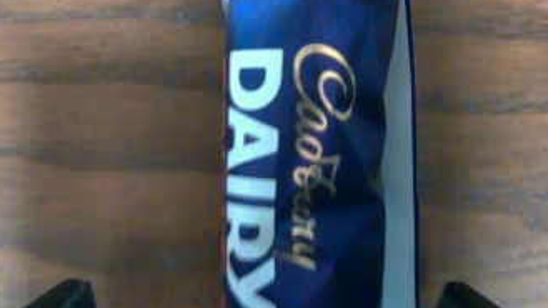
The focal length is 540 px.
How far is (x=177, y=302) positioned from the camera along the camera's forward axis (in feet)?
0.35

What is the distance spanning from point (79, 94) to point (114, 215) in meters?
0.02

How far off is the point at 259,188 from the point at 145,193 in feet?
0.11

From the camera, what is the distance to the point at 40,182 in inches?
4.09

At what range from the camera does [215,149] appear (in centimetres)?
10.4

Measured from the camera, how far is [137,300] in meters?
0.11

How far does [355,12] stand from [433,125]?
36 mm

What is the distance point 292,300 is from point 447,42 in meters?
0.06

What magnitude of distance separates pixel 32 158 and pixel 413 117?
0.237 feet

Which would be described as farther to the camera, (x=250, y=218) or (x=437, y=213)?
(x=437, y=213)

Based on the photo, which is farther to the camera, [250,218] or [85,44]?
[85,44]

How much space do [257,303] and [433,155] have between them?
0.153 feet

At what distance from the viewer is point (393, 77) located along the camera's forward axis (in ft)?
0.28

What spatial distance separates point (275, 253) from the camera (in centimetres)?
7.9

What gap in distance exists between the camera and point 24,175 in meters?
0.10

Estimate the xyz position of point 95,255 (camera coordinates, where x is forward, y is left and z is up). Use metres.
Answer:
(0.105, 0.034, -0.020)

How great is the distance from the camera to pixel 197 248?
4.13 inches

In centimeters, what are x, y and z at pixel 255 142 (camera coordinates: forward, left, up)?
(7.8, 0.3, 0.2)

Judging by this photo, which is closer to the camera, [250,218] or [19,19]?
[250,218]

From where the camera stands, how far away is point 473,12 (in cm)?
10.3

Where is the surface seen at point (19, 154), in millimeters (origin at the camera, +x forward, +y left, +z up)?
(103, 49, 0)
